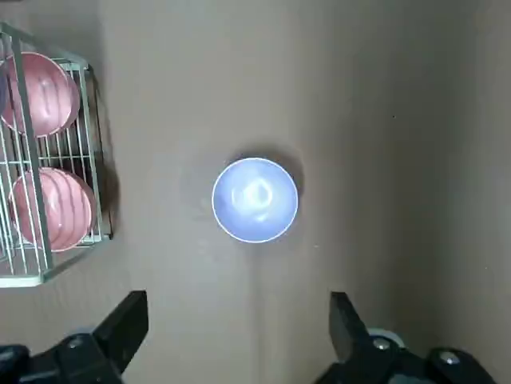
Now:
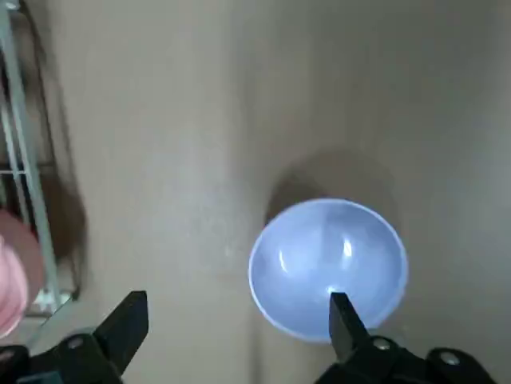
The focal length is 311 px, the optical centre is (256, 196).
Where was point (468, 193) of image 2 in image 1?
[337, 156]
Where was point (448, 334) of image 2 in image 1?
[342, 247]
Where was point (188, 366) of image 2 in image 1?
[182, 280]
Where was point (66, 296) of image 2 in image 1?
[106, 236]
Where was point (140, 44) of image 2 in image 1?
[150, 85]
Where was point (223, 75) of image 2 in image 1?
[194, 98]
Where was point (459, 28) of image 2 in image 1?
[316, 68]
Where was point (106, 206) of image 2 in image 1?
[131, 176]
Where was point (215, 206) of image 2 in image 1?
[193, 172]
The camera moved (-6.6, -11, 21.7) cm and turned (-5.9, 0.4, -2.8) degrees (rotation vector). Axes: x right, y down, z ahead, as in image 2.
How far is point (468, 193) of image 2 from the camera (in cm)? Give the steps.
Match in image 1: (337, 156)
Lens distortion: small
With the camera's turn undone = (337, 156) rotated by (5.9, -0.4, 2.8) degrees = (339, 127)
Disparity in x = 339 - 468 = -129 px
Pixels from centre = 339 - 256 = 83 px
Depth = (focal length · move right - pixels from centre · move ahead) / disparity = (311 · (-6.6) - 83 · 21.7) / (-129) = (-2052.6 - 1801.1) / (-129) = -3853.7 / (-129) = 29.9 cm
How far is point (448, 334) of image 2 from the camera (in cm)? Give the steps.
Match in image 1: (342, 247)
Lens distortion: small
With the camera's turn undone = (342, 247) rotated by (5.9, -0.4, 2.8) degrees = (337, 219)
Disparity in y = 219 - 334 = -115 px
Pixels from centre = 219 - 196 = 23 px
Depth = (focal length · move down - pixels from centre · move ahead) / disparity = (311 · (-11) - 23 · 21.7) / (-115) = (-3421 - 499.1) / (-115) = -3920.1 / (-115) = 34.1 cm
